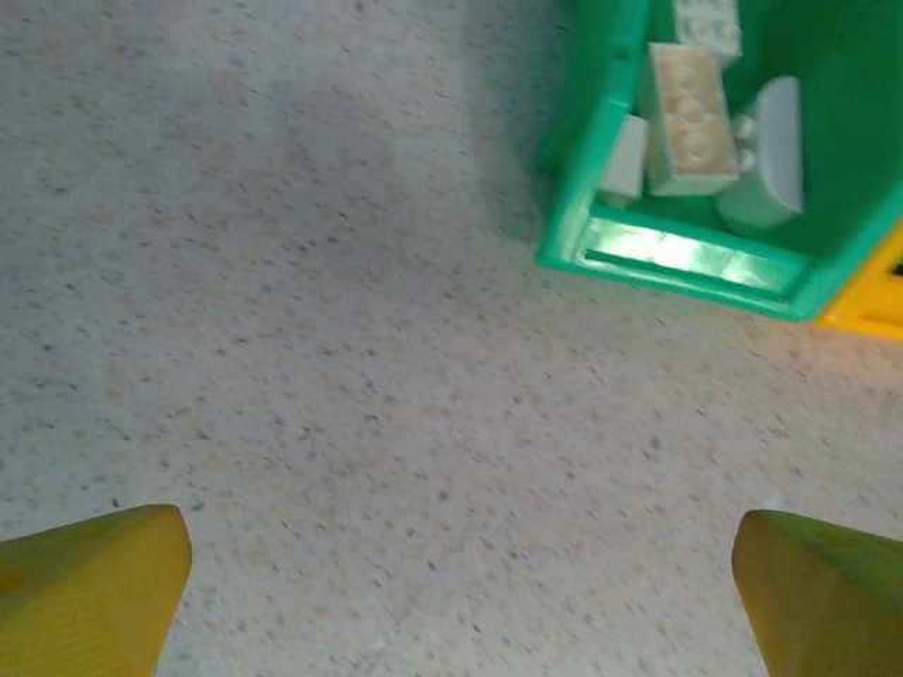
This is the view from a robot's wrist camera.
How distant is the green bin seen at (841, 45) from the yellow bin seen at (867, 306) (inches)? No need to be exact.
Around 4 inches
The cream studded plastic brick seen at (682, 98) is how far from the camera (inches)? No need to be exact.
Around 9 inches
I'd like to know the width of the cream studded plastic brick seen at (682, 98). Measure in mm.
Around 33 millimeters
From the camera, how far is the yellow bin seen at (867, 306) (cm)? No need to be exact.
Around 22 centimeters
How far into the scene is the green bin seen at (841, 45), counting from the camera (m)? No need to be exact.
Around 0.22 meters
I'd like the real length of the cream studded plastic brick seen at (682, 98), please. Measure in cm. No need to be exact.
Around 7 centimeters
